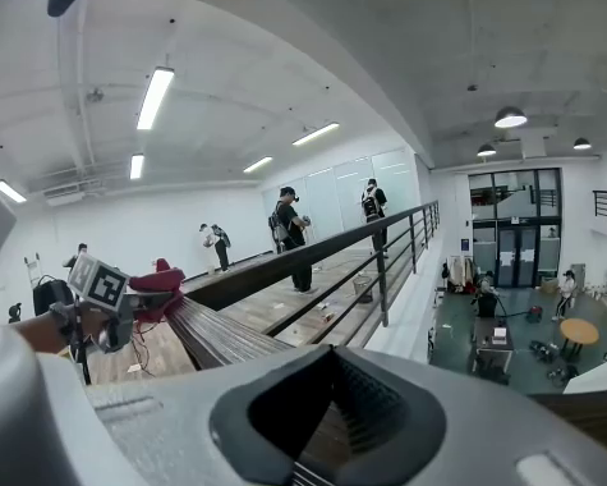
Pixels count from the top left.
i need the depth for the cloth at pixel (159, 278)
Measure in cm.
35.9 cm
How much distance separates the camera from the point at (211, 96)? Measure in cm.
299.5 cm
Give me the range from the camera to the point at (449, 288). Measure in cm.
590.5 cm
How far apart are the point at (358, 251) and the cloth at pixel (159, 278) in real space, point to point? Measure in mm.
4802 mm
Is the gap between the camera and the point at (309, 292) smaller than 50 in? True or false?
False
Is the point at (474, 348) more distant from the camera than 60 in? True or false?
True
